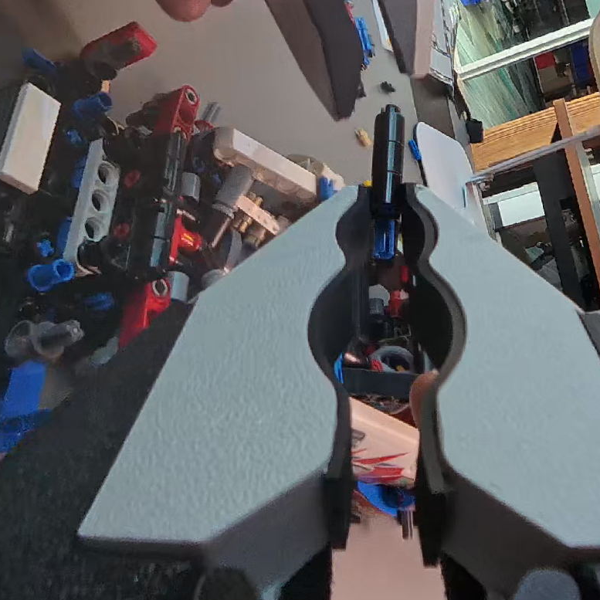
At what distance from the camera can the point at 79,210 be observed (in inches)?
6.13

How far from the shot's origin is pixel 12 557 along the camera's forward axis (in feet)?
0.23

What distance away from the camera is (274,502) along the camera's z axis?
7.1 cm

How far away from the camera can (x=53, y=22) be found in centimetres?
18.8

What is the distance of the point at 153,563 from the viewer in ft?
0.22

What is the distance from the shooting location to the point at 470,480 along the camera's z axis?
0.07 meters
